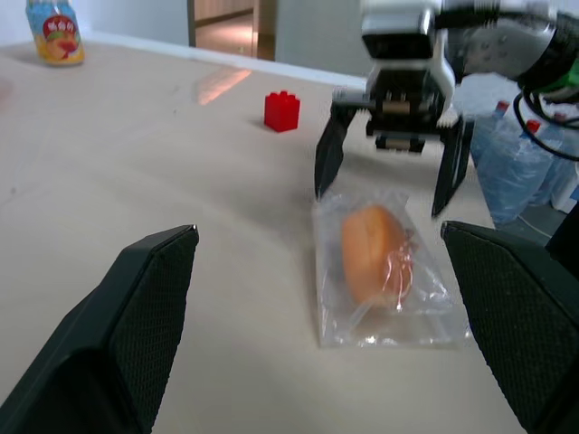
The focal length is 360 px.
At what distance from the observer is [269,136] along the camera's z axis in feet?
1.405

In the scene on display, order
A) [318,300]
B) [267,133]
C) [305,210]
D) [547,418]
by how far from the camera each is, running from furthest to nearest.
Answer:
[267,133], [305,210], [318,300], [547,418]

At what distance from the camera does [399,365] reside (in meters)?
0.197

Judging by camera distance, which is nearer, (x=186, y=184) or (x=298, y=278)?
(x=298, y=278)

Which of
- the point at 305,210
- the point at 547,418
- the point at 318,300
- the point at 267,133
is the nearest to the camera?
the point at 547,418

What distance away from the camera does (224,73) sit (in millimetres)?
632

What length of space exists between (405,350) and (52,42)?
65.2 cm

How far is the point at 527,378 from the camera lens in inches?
2.62

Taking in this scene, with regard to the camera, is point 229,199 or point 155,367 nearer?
point 155,367

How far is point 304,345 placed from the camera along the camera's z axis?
202mm

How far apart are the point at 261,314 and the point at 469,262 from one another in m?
0.150

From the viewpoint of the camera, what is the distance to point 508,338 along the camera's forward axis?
72mm

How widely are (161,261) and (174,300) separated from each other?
0.012 meters

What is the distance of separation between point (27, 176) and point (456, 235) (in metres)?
0.353

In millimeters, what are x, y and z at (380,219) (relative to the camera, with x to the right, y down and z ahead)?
(54, 1, 214)

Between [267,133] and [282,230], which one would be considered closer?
[282,230]

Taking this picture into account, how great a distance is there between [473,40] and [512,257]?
28.9 centimetres

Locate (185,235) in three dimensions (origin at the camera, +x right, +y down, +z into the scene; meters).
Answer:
(-0.028, 0.005, 0.094)

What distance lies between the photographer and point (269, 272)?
245mm

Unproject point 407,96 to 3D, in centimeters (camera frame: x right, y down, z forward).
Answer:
(8.0, -8.4, 24.3)

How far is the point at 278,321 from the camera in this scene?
8.42 inches

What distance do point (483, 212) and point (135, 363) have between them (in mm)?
336

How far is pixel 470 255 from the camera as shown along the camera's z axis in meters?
0.090
